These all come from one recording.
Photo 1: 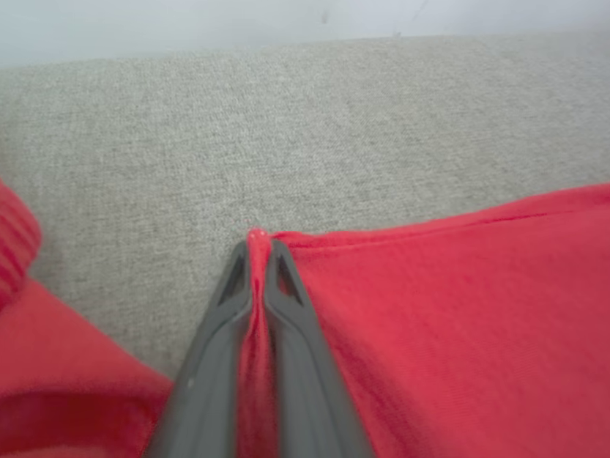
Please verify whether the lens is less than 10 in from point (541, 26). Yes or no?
no

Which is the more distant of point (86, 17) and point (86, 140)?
point (86, 17)

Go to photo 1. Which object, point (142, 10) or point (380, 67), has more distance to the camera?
point (142, 10)

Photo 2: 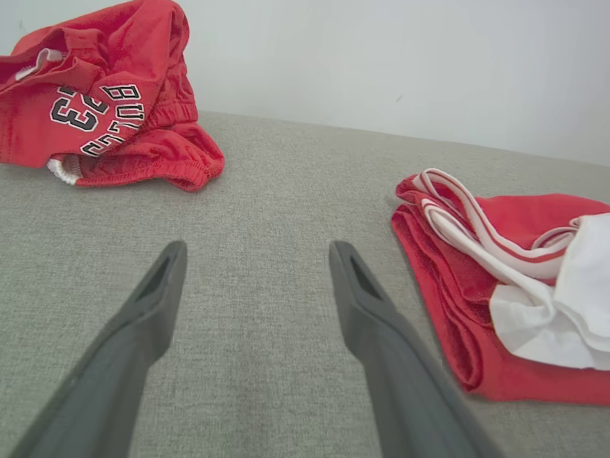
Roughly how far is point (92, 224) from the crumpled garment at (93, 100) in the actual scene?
roughly 3.3 in

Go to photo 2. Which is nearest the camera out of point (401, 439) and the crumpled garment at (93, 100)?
point (401, 439)

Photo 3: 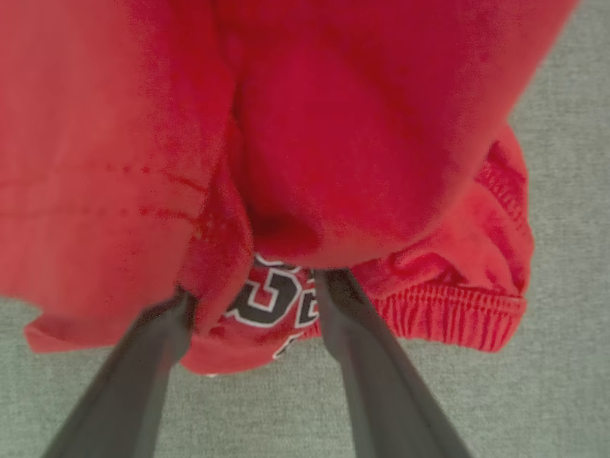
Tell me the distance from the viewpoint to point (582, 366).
roughly 4.6 in

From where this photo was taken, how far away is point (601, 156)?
roughly 4.5 in

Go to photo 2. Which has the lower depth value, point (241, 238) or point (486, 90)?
point (241, 238)

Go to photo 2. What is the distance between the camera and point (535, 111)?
roughly 26.4 in

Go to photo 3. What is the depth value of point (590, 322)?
roughly 4.5 in

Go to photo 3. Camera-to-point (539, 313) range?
roughly 4.5 in

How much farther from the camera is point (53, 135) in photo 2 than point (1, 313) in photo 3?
3.7 in

